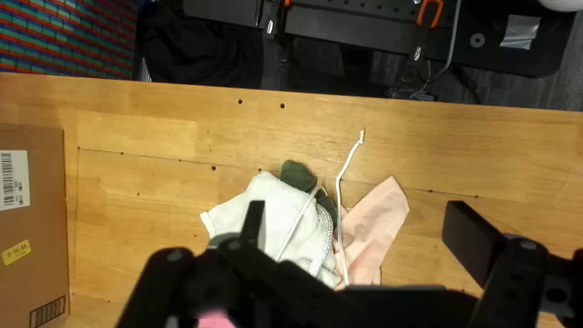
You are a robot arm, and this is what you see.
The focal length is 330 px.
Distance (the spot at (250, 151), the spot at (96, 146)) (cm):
33
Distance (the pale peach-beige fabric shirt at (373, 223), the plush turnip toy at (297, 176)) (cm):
15
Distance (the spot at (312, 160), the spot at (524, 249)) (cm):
47
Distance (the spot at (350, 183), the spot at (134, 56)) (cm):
132
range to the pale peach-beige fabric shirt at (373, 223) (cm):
53
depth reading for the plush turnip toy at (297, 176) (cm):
57
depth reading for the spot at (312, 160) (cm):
58
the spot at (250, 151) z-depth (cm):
60
